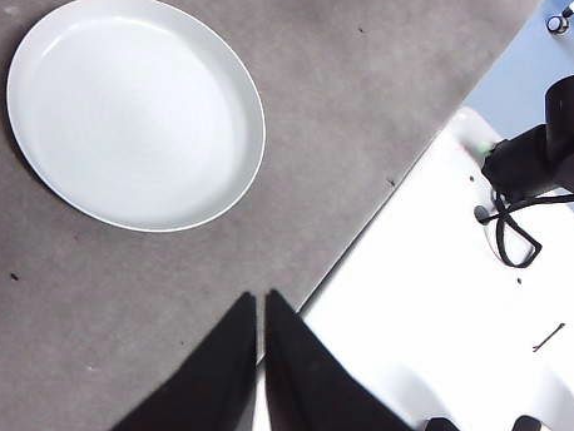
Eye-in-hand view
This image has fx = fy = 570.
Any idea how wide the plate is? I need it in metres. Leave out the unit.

0.189

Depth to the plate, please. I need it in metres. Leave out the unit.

0.420

